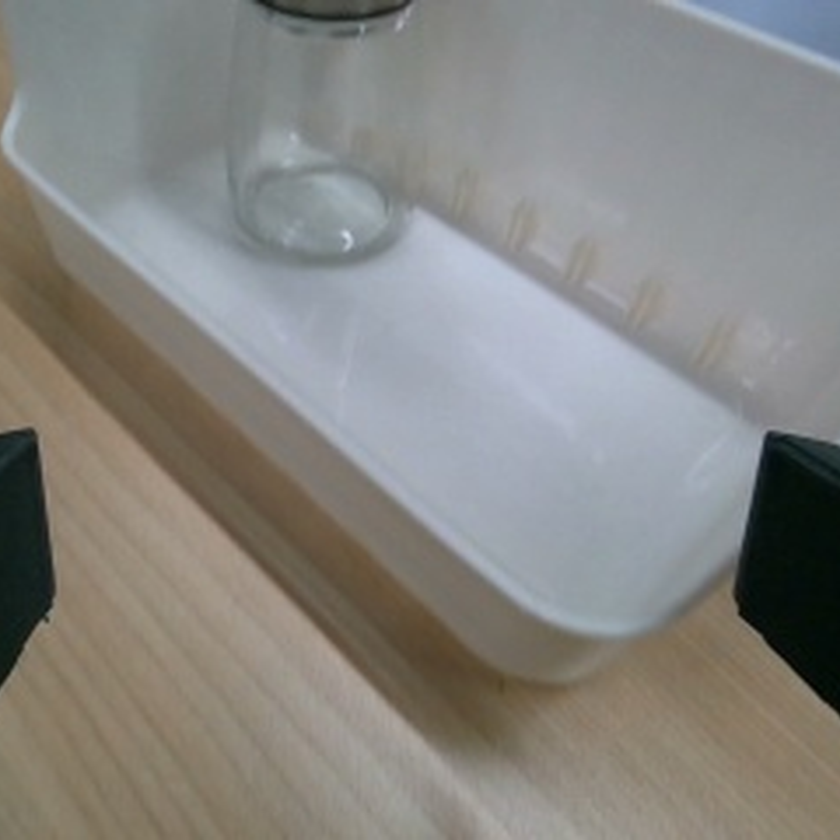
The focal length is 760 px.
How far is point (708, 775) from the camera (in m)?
0.167
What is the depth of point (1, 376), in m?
0.231
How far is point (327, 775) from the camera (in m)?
0.165
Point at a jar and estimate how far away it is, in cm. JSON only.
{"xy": [316, 201], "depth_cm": 25.0}
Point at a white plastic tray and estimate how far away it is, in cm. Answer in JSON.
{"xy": [719, 232], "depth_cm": 21.3}
